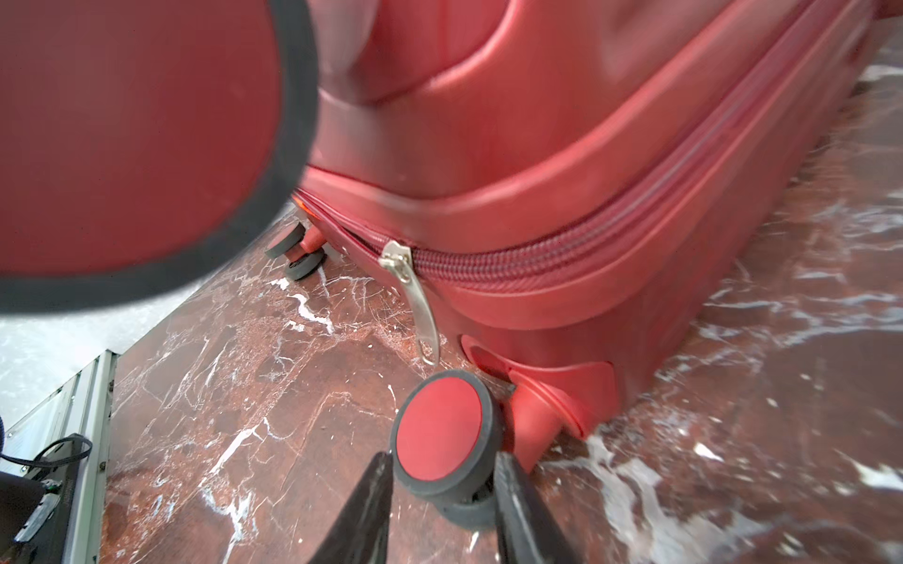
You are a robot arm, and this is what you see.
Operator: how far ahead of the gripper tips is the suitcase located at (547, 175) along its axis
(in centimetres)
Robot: 0.7 cm.
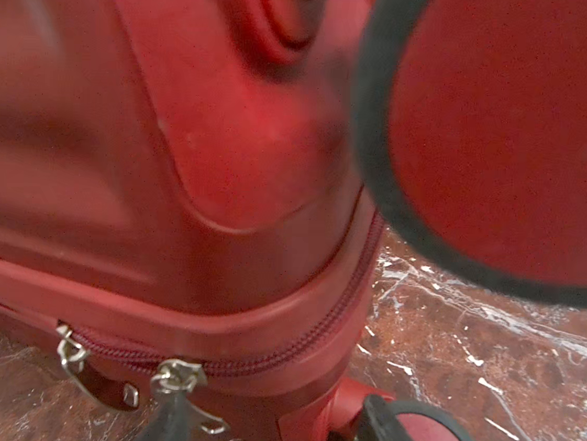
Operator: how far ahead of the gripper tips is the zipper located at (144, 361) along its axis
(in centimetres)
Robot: 1.1 cm.
